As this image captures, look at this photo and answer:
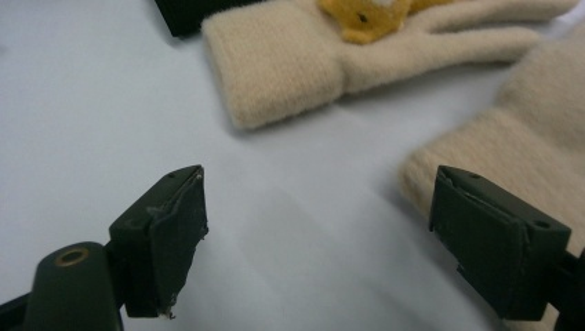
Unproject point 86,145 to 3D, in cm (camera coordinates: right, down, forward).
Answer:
(-10.1, -1.0, 14.6)

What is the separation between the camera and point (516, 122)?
4.50 inches

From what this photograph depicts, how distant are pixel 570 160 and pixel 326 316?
0.345ft

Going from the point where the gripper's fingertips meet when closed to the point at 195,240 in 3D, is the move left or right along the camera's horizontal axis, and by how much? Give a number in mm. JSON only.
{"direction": "left", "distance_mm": 36}

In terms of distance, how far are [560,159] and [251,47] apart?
134mm

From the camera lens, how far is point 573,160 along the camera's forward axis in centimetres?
10.8

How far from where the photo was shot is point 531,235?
60mm

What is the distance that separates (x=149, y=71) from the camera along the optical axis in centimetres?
16.7

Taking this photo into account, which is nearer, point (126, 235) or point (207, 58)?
point (126, 235)

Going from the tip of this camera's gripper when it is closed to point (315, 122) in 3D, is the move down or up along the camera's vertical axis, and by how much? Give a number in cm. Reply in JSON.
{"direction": "up", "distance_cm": 2.8}

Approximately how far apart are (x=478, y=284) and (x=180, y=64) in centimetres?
16.9

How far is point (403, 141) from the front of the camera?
0.467ft

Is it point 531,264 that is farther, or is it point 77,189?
point 77,189

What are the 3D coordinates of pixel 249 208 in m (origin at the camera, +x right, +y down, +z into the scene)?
(-0.018, 0.019, 0.129)

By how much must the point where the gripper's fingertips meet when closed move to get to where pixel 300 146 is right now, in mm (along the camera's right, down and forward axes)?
(-5, -15, 30)

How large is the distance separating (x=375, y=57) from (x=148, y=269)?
0.126m

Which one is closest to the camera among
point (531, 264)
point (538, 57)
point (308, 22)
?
point (531, 264)

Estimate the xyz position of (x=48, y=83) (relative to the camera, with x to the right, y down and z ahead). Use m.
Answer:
(-0.135, -0.045, 0.165)

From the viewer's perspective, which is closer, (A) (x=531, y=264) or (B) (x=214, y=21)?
(A) (x=531, y=264)

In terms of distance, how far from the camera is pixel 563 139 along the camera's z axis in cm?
10.9

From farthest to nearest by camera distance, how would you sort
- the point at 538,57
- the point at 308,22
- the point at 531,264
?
the point at 308,22
the point at 538,57
the point at 531,264

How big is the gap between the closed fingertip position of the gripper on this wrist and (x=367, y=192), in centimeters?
3.1

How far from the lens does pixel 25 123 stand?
0.153 m

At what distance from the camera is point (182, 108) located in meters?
0.155

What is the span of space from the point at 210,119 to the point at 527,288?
13.6cm

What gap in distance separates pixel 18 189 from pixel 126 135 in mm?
51

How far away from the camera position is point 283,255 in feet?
0.393
